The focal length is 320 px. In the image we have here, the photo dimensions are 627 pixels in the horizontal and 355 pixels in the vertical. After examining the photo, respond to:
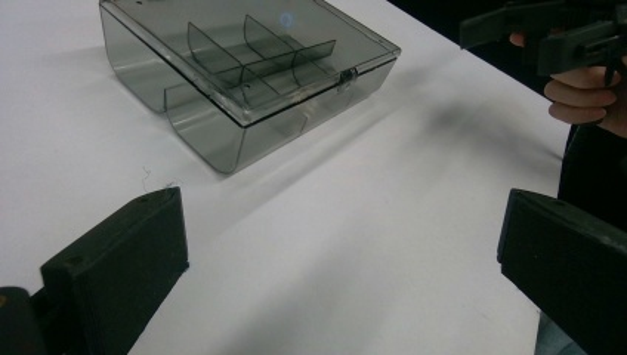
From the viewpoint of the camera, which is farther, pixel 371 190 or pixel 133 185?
pixel 371 190

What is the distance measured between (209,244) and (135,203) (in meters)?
0.086

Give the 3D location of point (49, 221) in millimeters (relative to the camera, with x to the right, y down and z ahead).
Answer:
(-116, 20, 140)

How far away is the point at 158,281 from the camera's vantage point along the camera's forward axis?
74 mm

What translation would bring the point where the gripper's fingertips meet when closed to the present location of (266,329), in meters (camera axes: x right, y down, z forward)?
(-0.031, 0.060, 0.028)

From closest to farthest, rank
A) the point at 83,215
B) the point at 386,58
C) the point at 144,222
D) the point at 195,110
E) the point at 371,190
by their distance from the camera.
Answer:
the point at 144,222 < the point at 83,215 < the point at 195,110 < the point at 371,190 < the point at 386,58

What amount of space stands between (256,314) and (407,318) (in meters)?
0.080

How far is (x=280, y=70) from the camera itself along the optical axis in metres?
0.259

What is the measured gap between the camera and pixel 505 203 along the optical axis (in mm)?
269

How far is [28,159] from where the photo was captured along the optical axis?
0.155 meters

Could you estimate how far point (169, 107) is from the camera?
7.40 inches

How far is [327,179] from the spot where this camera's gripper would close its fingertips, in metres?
0.102

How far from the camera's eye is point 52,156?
0.525ft

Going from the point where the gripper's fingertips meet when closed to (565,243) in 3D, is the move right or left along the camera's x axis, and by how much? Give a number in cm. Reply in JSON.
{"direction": "right", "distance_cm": 4.4}

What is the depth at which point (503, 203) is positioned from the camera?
0.268 meters

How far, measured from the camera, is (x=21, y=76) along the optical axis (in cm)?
18.6

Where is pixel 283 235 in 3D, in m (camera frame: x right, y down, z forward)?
(-0.016, 0.032, 0.175)

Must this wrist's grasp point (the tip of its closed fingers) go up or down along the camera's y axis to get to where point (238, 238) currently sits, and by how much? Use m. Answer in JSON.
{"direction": "down", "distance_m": 0.025}

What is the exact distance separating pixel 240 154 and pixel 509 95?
43.2 cm

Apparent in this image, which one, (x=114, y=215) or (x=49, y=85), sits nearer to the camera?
(x=114, y=215)

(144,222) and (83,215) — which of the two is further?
(83,215)

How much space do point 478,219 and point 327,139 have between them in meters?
0.129

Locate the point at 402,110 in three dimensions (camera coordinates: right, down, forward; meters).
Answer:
(0.089, -0.065, 0.314)

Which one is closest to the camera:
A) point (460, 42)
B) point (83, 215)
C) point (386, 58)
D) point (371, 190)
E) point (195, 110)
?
point (83, 215)

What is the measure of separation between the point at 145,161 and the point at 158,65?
53 mm

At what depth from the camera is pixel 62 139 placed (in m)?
0.168

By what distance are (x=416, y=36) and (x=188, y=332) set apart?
490 mm
